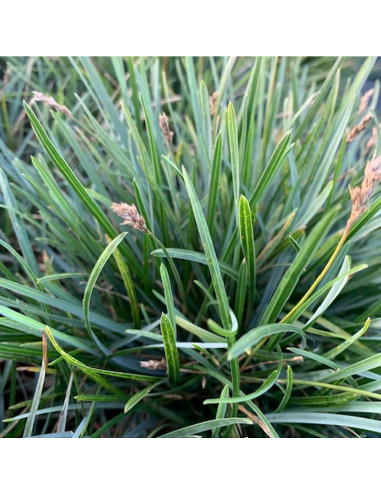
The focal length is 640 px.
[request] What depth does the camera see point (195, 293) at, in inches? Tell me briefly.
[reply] Measured from the camera, point (195, 293) is 12.1 in away.
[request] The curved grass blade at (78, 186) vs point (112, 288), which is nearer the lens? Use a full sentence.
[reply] Comparing the curved grass blade at (78, 186) and point (112, 288), the smaller distance from the camera belongs to the curved grass blade at (78, 186).
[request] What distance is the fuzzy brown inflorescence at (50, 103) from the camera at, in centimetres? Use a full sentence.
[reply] The fuzzy brown inflorescence at (50, 103) has a depth from the camera of 26.2 cm.
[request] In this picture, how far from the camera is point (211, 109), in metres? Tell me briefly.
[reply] Measured from the camera, point (211, 109) is 0.302 m away.
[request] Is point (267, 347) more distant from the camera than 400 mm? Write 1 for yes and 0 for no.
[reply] 0
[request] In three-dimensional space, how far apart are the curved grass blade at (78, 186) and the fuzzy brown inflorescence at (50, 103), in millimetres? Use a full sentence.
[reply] The estimated distance from the fuzzy brown inflorescence at (50, 103) to the curved grass blade at (78, 186) is 39 mm.
